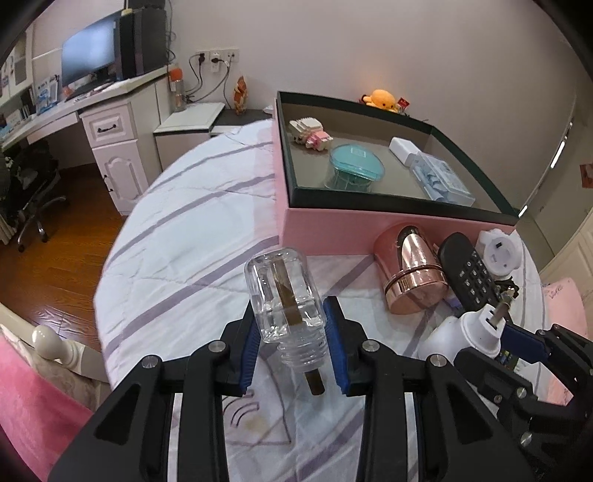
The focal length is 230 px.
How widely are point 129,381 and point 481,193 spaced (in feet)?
1.254

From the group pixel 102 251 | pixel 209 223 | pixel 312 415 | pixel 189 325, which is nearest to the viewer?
pixel 312 415

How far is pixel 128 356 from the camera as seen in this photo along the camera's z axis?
0.100 metres

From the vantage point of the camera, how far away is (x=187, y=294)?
133 millimetres

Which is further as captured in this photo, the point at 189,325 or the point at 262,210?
the point at 262,210

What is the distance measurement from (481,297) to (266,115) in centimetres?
128.0

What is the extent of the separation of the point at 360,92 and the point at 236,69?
0.750 metres

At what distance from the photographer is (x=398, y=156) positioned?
29.2 cm

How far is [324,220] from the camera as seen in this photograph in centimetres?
14.3

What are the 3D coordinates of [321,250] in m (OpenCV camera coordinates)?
(0.022, 0.005, 0.165)

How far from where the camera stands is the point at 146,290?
129mm

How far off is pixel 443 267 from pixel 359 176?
0.334 feet

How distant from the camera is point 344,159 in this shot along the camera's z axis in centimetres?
19.4

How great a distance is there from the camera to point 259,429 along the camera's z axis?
8.9cm

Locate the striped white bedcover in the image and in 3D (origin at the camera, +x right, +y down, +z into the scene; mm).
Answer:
[178, 237], at (-86, -5, 160)

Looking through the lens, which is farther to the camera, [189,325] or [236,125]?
[236,125]

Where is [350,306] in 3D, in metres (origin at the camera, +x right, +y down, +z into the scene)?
(0.040, 0.042, 0.145)

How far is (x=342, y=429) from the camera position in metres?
0.092
